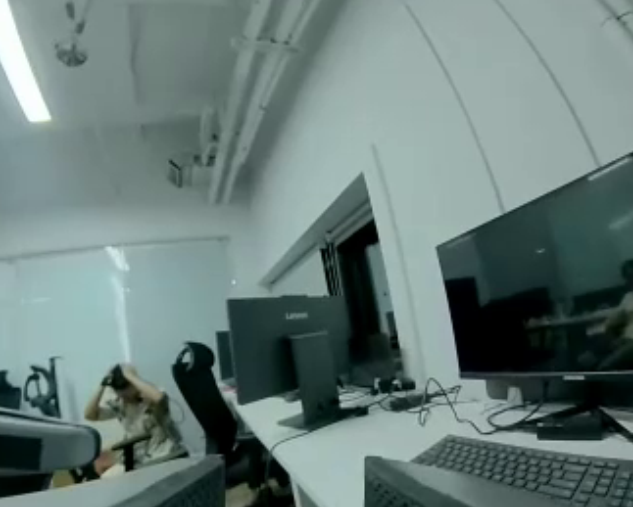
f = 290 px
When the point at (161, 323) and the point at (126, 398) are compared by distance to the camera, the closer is the point at (126, 398).
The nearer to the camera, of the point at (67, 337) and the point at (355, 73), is the point at (355, 73).
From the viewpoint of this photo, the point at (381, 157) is 4.5 feet away.
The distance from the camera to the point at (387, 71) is 4.3 feet.
